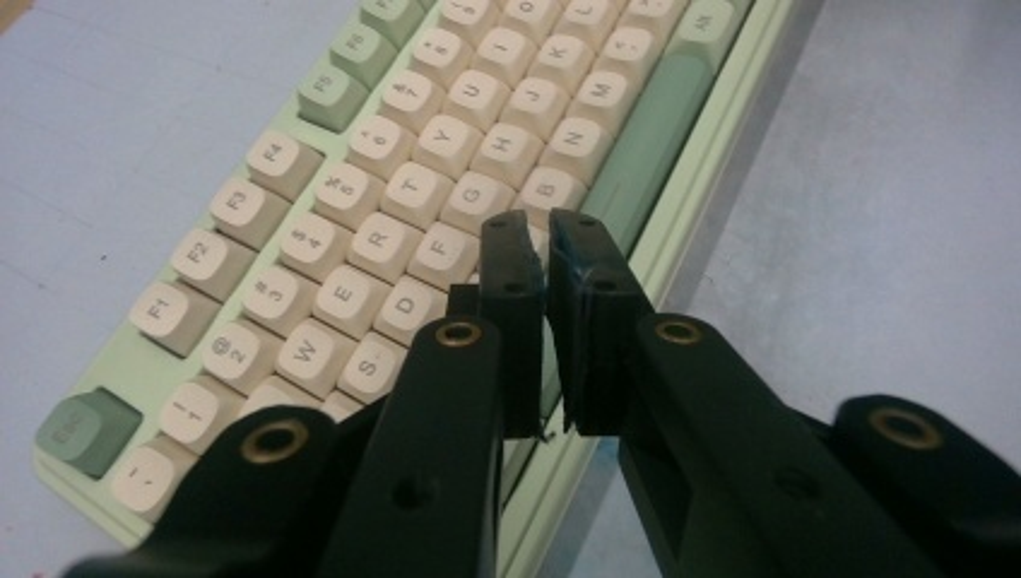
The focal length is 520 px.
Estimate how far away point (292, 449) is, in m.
0.060
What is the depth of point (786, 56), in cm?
18.5
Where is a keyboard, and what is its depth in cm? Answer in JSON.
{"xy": [473, 109], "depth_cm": 16.4}
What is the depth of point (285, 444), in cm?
6.3
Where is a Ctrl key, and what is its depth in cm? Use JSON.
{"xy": [87, 429], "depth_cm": 13.9}
